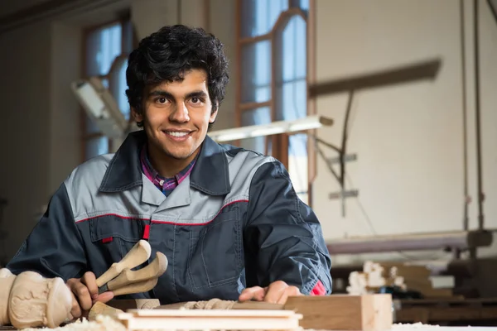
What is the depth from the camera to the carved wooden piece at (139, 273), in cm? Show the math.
Edge pixels: (101, 288), (163, 254)
Real size across the view ≈ 12.7 cm
Size in the image = sqrt((163 - 101)^2 + (288 - 254)^2) = 71 px
Focal length ≈ 730 px
Distance from the camera = focal length * real size / size in the image = 730 * 12.7 / 71 = 130.6 cm
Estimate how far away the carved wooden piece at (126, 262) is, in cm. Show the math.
Edge pixels: (98, 287), (148, 243)
Real size across the view ≈ 12.0 cm
Size in the image = sqrt((148 - 98)^2 + (287 - 243)^2) = 67 px
Distance from the camera = focal length * real size / size in the image = 730 * 12.0 / 67 = 130.7 cm
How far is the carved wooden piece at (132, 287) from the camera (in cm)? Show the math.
Edge pixels: (113, 294), (156, 283)
Real size across the view ≈ 8.2 cm
Size in the image = sqrt((156 - 113)^2 + (294 - 283)^2) = 44 px
Distance from the camera = focal length * real size / size in the image = 730 * 8.2 / 44 = 136.0 cm
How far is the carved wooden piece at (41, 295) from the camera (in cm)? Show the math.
Edge pixels: (0, 298), (73, 298)
Real size across the view ≈ 12.3 cm
Size in the image = 73 - 0 = 73 px
Distance from the camera = focal length * real size / size in the image = 730 * 12.3 / 73 = 123.0 cm
